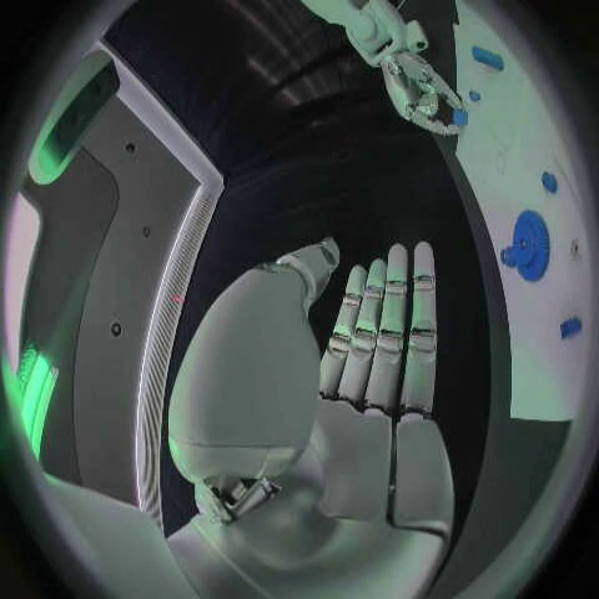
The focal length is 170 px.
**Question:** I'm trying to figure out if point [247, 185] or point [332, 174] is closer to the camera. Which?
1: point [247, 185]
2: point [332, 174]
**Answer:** 2

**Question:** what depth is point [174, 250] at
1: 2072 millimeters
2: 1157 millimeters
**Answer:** 2

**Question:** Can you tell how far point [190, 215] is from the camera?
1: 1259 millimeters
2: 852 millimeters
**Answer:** 1

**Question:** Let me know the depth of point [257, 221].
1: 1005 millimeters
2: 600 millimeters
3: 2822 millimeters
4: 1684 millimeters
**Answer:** 1

